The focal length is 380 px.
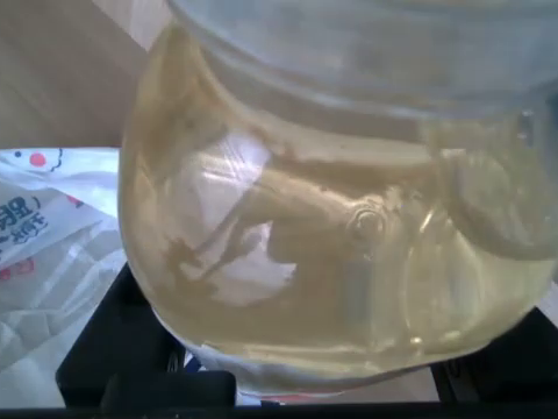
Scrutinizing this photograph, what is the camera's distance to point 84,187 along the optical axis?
373 mm

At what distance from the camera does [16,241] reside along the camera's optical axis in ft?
1.089

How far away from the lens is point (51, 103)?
443mm

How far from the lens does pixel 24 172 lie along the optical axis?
34.3cm

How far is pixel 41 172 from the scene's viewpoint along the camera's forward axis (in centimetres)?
34.8

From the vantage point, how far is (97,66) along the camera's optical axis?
1.643 ft

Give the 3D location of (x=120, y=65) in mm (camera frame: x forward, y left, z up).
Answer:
(520, 226, 204)

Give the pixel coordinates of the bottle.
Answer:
[342, 221]

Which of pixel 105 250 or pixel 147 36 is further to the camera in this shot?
pixel 147 36

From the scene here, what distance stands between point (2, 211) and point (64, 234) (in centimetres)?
5.7

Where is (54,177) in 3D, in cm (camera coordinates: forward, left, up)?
(35.5, 22.0, 3.1)

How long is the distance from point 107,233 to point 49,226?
55 mm

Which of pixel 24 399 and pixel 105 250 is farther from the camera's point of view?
pixel 105 250

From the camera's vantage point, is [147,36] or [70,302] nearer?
[70,302]

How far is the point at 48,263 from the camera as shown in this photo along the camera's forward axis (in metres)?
0.347

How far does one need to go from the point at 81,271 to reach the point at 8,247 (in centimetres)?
6.6

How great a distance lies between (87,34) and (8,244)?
1.141ft

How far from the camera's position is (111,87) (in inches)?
19.47
